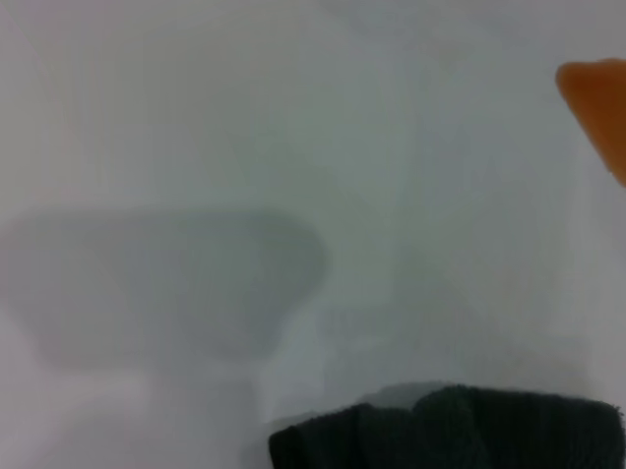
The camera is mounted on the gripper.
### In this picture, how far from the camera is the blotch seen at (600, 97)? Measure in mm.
It's roughly 237 mm from the lens.

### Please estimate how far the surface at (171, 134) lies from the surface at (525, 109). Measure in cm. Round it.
Close to 13 cm.

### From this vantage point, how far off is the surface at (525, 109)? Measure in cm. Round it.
Roughly 23 cm from the viewpoint.

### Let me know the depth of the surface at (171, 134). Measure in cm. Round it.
I'd say 21 cm.

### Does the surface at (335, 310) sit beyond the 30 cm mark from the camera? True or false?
false

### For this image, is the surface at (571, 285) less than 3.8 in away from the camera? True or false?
false

